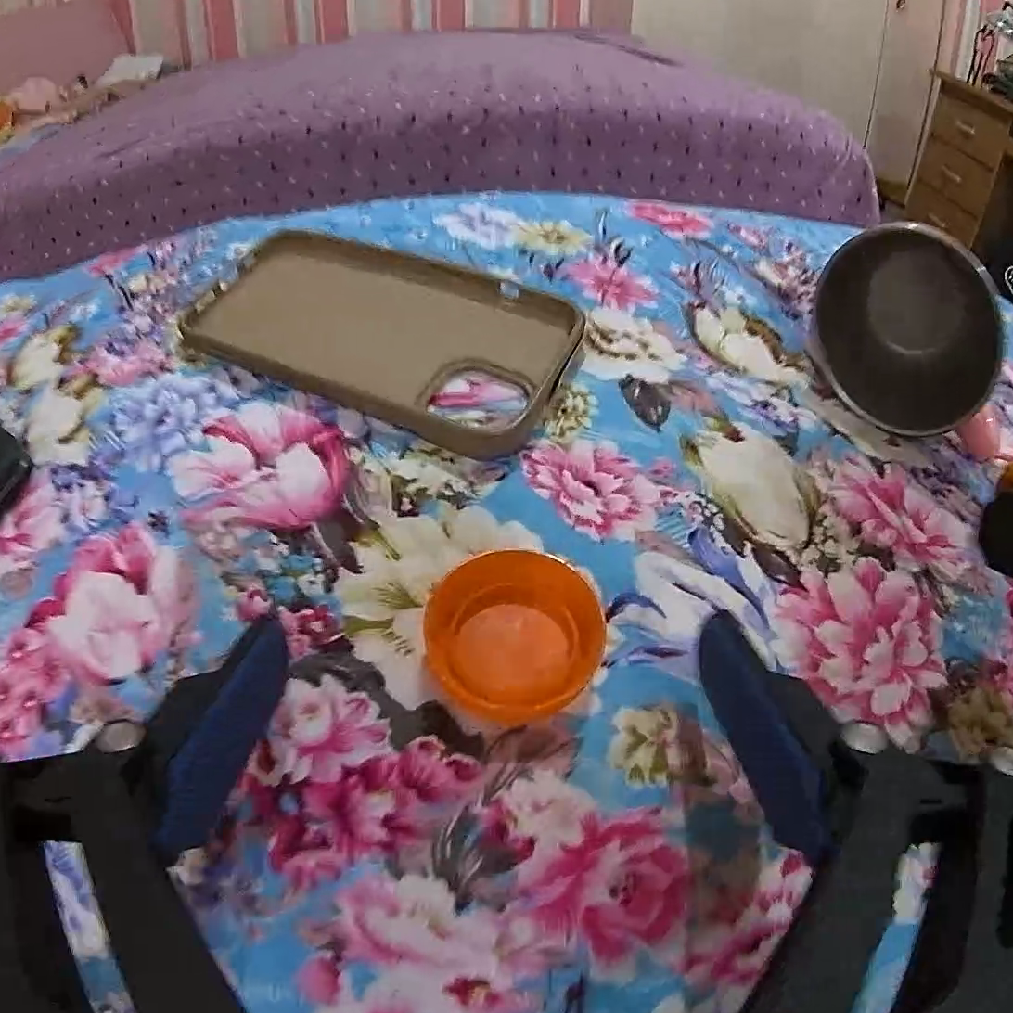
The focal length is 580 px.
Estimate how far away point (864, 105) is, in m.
1.728
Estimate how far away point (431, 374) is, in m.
0.186
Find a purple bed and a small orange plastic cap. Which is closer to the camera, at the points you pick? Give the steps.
Purple bed: at (396, 121), depth ≈ 66.8 cm
Small orange plastic cap: at (512, 635), depth ≈ 13.1 cm
Comparison: 13.1 < 66.8
Closer to the camera: small orange plastic cap
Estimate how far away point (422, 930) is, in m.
0.085
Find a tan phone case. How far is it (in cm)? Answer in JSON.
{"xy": [389, 337], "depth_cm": 19.6}
